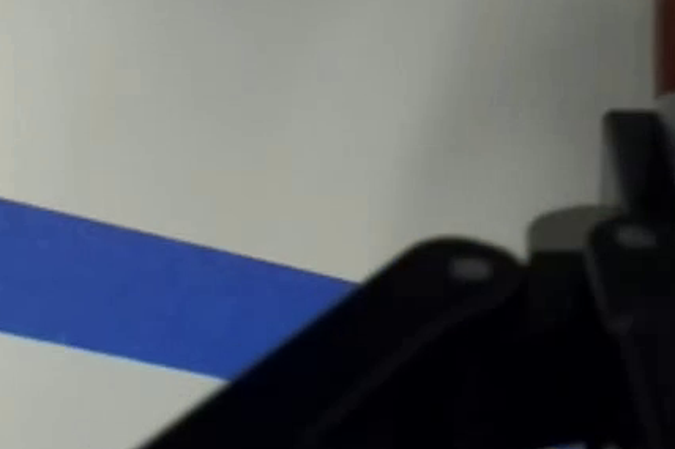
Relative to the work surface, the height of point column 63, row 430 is 0.0 inches.
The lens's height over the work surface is 7.7 inches.
